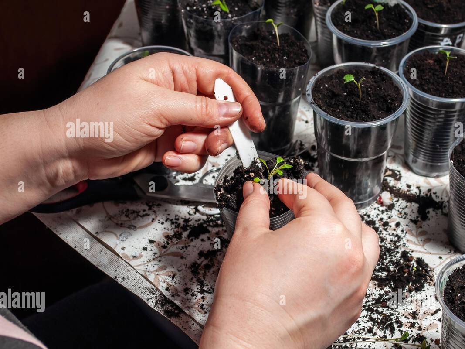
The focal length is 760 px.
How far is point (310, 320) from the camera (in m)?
0.435
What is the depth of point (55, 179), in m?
0.542
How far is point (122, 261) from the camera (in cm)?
55.0
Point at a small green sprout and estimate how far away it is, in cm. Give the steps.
Location: (275, 168)
Endpoints: (254, 178), (291, 164)
Size in pixels = √((291 − 254)² + (178 − 164)²) = 40 px
True size ≈ 2.7 cm
Depth = focal length × true size / size in pixels = 760 × 2.7 / 40 = 51.3 cm
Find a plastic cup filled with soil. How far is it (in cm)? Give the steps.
Location: (355, 124)
Endpoints: (356, 62), (356, 206)
Size in pixels = 206 − 62 = 144 px
True size ≈ 10.7 cm
Depth = focal length × true size / size in pixels = 760 × 10.7 / 144 = 56.5 cm
